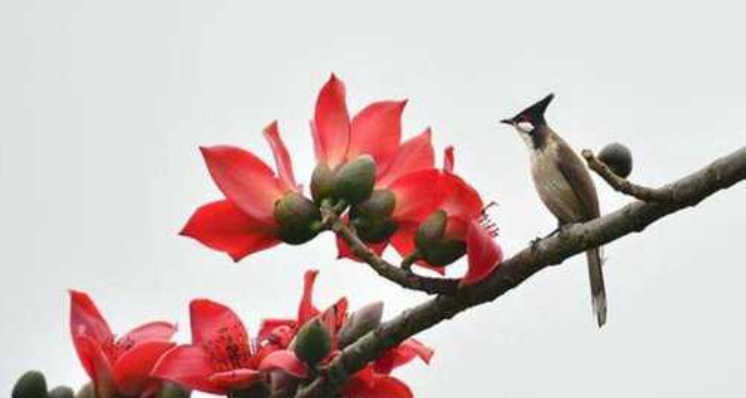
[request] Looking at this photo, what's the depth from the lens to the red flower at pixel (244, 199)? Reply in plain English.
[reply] Along the camera's viewing axis, the red flower at pixel (244, 199) is 1.63 m out.
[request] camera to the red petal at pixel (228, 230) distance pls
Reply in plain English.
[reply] The picture puts the red petal at pixel (228, 230) at a depth of 1.63 m.
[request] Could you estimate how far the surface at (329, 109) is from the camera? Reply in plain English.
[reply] The surface at (329, 109) is at a depth of 1.64 m.
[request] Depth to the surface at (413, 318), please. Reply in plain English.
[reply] Seen from the camera, the surface at (413, 318) lies at a depth of 1.47 m.
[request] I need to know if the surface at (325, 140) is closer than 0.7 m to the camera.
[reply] no
